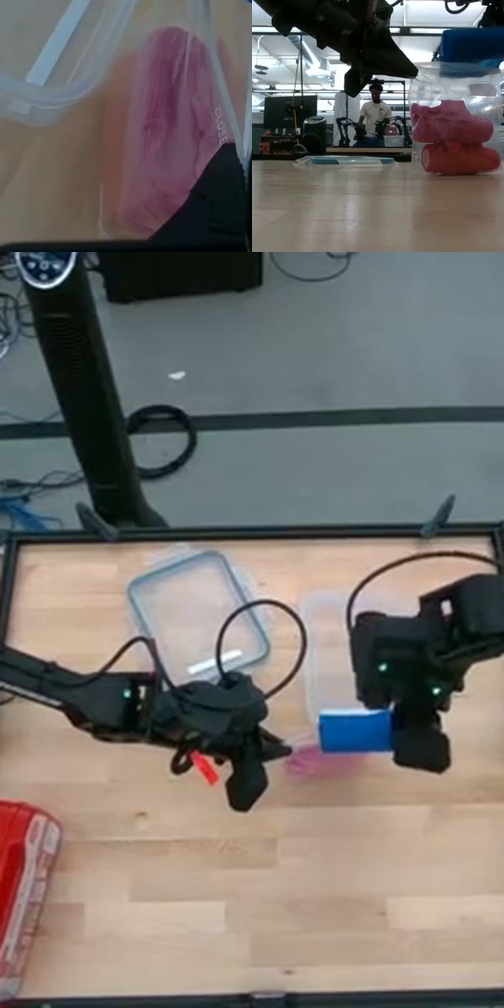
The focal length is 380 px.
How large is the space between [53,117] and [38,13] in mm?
89

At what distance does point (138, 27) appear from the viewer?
308mm

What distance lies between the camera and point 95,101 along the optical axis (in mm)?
266

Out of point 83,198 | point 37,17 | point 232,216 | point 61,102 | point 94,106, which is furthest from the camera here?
point 37,17

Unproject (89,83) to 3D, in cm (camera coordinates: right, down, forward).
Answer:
(-1.7, -2.1, 19.1)

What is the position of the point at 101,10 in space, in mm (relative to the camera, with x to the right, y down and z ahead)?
(-19, -93, 308)

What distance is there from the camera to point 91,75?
19.6 cm

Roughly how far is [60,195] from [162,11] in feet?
0.587

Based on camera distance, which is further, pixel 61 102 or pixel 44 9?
pixel 44 9

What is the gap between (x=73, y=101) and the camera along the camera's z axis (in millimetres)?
185

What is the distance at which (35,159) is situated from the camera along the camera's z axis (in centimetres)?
23.9

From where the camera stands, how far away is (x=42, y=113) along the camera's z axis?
254 mm

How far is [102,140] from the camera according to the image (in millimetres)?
253

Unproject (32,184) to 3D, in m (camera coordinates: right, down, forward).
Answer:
(-0.051, 0.032, 0.232)

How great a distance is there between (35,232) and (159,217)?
0.066 m

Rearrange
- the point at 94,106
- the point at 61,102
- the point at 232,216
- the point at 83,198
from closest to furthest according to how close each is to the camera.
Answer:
the point at 232,216 < the point at 61,102 < the point at 83,198 < the point at 94,106

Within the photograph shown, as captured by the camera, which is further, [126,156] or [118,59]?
[118,59]

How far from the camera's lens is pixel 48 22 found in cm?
29.0

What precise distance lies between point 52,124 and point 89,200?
5.5 cm

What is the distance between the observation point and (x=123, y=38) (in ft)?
0.976

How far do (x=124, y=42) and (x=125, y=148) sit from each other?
92mm

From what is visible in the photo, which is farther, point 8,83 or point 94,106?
point 94,106

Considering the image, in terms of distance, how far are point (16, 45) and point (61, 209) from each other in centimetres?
11.9
